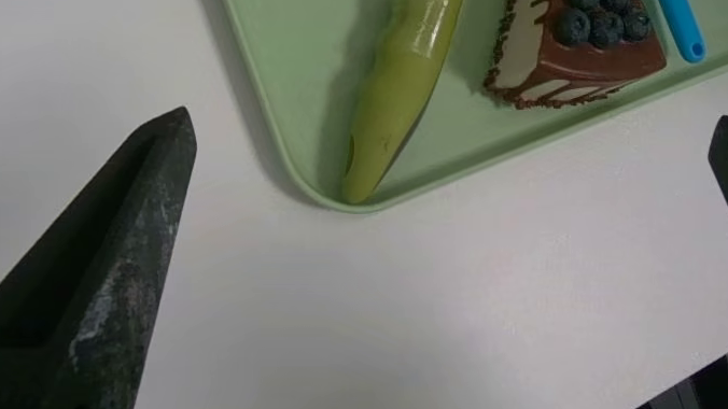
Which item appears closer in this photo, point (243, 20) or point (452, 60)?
point (243, 20)

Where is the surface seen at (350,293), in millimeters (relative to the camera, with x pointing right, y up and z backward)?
(-5, -38, -301)

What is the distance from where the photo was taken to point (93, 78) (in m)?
0.272

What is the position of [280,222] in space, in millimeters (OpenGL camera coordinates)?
(-34, -7, -293)

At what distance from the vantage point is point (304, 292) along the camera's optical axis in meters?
0.295

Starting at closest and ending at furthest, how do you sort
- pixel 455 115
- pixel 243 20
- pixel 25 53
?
pixel 25 53, pixel 243 20, pixel 455 115

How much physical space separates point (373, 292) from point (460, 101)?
0.311ft

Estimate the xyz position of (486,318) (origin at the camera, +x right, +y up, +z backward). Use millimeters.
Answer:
(56, -52, -320)

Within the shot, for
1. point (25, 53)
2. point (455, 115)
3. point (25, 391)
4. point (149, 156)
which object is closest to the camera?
point (25, 391)

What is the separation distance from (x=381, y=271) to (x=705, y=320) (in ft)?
0.596

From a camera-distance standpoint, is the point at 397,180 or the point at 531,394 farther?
the point at 531,394

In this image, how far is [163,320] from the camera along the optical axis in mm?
278

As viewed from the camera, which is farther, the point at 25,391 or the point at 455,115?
the point at 455,115

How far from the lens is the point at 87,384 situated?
3.23 inches

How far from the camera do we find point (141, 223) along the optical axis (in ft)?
0.325

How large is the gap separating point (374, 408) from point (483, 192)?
4.22 inches

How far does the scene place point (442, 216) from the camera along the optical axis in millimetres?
314

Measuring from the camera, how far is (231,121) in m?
0.288

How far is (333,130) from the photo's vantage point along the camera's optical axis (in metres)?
0.298

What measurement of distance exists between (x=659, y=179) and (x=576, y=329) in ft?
0.296

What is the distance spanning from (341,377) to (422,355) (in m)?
0.037

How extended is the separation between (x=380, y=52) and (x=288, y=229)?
0.083 metres

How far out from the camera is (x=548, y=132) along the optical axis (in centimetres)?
32.9
